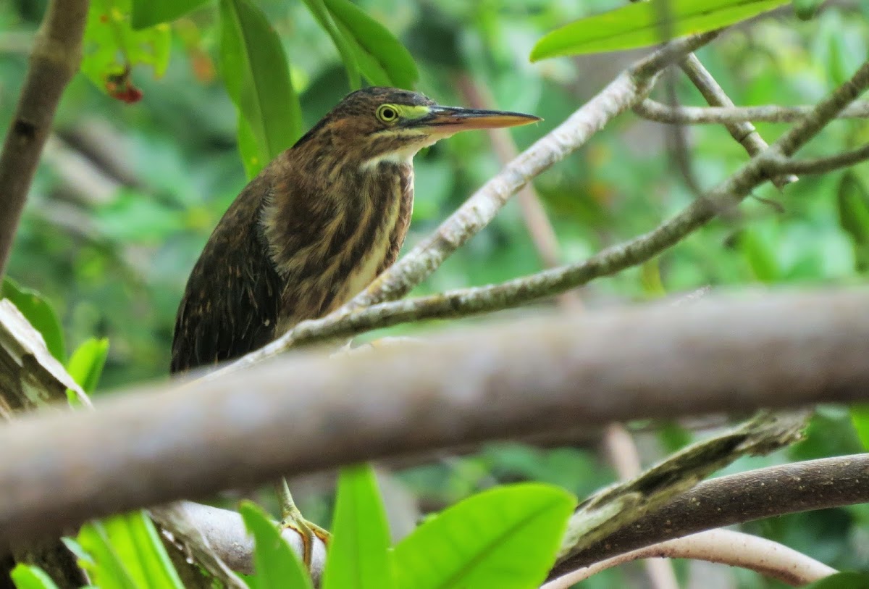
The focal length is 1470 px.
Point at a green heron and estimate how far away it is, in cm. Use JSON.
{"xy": [313, 223], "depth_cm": 85.9}
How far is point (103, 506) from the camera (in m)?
0.417
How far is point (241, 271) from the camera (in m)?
0.862
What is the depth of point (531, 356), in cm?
41.9
